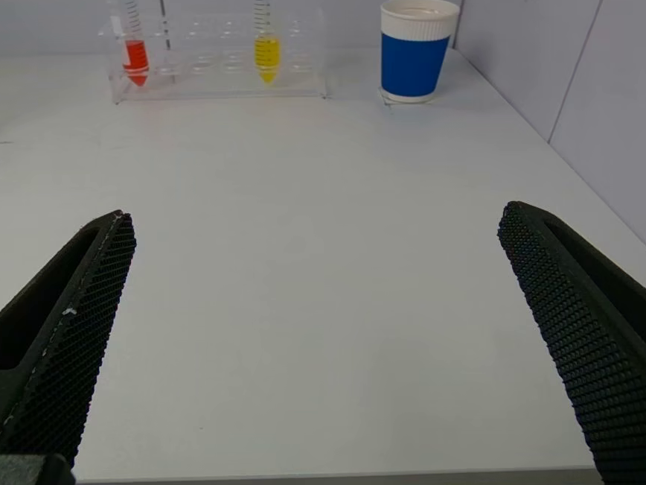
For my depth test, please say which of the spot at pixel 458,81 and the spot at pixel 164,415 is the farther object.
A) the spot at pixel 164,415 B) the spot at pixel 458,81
B)
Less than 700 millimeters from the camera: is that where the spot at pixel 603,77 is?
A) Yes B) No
A)
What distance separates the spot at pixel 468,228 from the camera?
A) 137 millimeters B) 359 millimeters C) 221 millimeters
B)
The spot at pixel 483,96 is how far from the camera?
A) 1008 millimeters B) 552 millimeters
B)
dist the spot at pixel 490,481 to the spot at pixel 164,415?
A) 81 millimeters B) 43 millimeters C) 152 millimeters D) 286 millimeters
C)
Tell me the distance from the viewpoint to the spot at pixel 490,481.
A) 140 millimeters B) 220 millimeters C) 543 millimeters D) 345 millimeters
B)
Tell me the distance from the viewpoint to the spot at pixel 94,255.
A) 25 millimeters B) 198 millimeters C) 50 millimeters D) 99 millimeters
D)
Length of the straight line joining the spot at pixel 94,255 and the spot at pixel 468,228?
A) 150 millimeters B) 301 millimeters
B)
